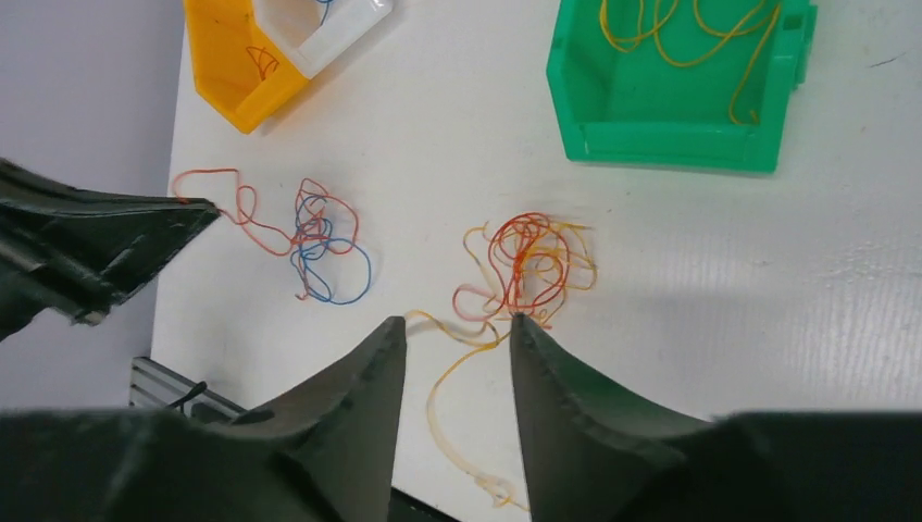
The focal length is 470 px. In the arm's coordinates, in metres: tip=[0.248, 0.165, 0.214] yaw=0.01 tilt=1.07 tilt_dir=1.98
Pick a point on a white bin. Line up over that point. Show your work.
White bin: pixel (312, 42)
Going straight down, the gripper lands at: (637, 306)
Error right in the picture ≈ -0.287 m
Error up in the picture ≈ 0.254 m
Picture right, in the arm's axes = (cos(yaw), sin(yaw)) = (cos(0.01), sin(0.01)) = (1.000, 0.010)
Picture up, in the arm's axes = (-sin(yaw), cos(yaw)) = (-0.010, 1.000)
Move = error right × picture right + error up × picture up = -0.287 × (1.000, 0.010) + 0.254 × (-0.010, 1.000) = (-0.290, 0.251) m
Target = tip + move = (0.248, 0.165) + (-0.290, 0.251) = (-0.042, 0.416) m
Length of the move = √((-0.290)² + 0.251²) = 0.384 m
Lined up before the move (within 0.02 m)? 0.384 ≥ 0.02, so no
